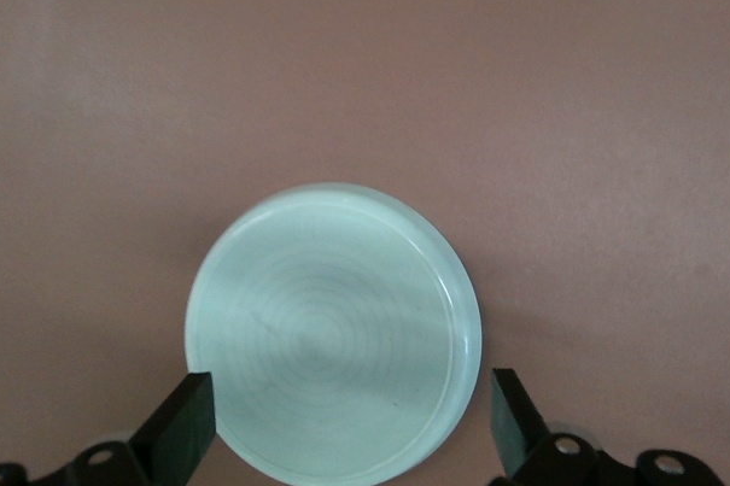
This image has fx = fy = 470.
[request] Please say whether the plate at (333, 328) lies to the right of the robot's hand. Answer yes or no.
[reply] no
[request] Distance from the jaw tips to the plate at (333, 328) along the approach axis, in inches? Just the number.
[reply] 3.9
